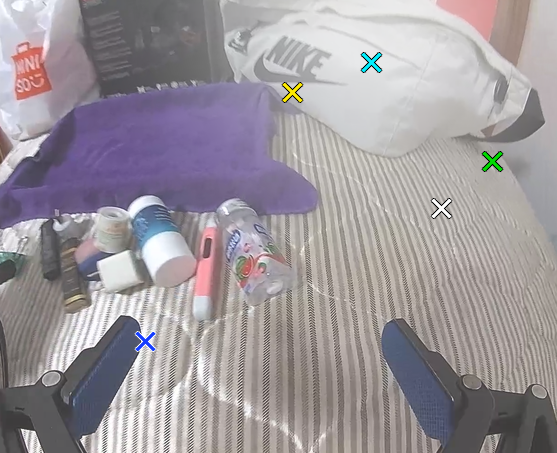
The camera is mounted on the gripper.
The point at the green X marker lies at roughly 33.7 cm from the camera.
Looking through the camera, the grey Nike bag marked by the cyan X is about 24.3 cm away.
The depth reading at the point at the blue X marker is 17.6 cm.
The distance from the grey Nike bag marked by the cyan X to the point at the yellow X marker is 11.5 cm.
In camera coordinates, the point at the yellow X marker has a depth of 32.8 cm.
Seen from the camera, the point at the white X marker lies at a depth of 26.4 cm.
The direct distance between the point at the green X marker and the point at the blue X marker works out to 49.2 cm.
